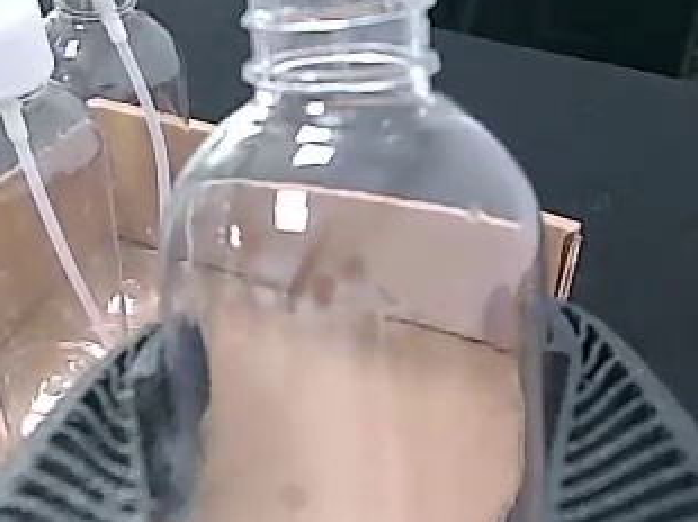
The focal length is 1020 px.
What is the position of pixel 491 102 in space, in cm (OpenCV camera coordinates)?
(5.7, -6.3, 40.3)

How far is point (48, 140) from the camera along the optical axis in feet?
0.738

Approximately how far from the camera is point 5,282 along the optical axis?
0.267 meters

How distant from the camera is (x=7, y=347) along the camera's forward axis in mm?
285

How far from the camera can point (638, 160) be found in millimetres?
376

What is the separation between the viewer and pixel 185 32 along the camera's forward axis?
449mm

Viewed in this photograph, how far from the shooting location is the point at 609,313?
0.314 meters

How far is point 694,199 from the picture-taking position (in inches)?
14.19

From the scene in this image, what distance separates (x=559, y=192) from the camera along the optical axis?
1.178 ft

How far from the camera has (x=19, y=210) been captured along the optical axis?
23.2cm

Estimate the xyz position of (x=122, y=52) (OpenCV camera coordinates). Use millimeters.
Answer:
(-55, -51, 249)

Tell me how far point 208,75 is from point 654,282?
0.202 m

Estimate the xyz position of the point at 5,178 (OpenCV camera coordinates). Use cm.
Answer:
(-7.2, -1.8, 22.1)
